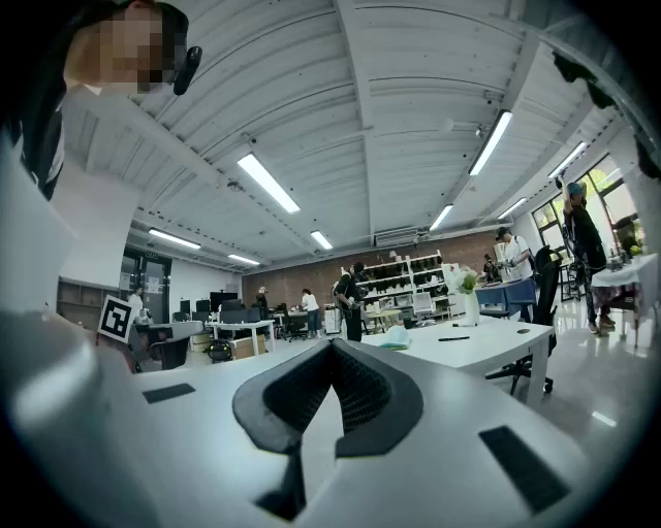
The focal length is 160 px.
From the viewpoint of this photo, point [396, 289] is 426 cm away.
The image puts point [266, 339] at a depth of 431 cm.
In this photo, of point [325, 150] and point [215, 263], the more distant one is point [215, 263].
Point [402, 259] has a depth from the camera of 464 cm.
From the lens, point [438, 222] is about 340 cm away.
